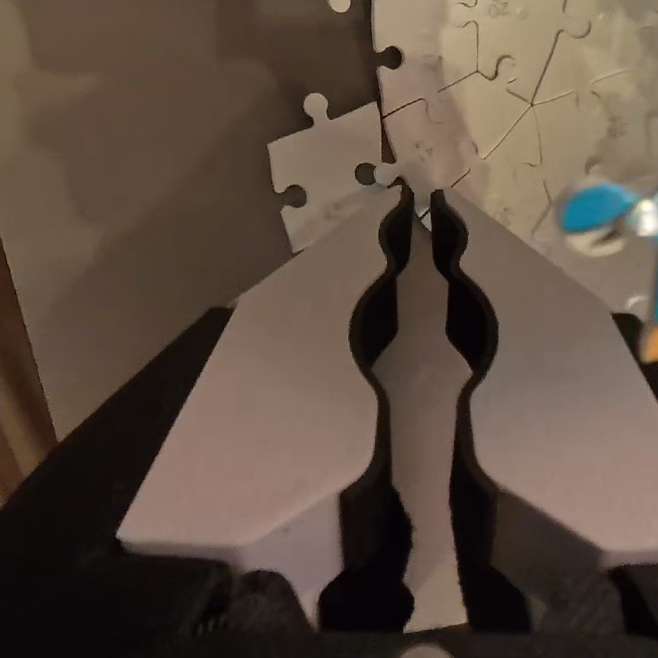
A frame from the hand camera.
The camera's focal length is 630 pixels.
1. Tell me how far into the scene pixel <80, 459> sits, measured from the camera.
80 millimeters
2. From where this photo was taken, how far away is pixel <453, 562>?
164 millimeters
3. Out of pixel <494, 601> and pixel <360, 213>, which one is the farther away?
pixel <494, 601>
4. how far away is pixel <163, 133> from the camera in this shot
145 millimeters
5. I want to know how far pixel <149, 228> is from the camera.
148 millimeters
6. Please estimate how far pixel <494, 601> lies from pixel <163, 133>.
140 millimeters
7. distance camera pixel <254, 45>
145 millimeters
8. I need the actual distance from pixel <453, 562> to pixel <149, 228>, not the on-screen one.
110 millimeters
